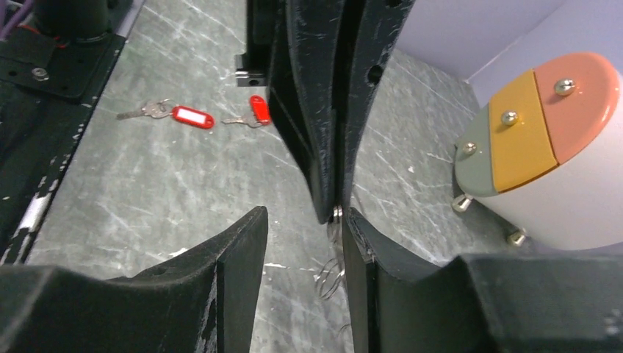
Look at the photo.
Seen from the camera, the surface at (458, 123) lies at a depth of 67 centimetres.
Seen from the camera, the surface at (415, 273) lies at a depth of 7 centimetres.
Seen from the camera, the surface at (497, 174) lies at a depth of 44 centimetres.
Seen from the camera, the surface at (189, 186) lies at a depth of 34 centimetres.
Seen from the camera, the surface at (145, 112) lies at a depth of 35 centimetres.
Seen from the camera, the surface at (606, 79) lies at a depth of 37 centimetres.
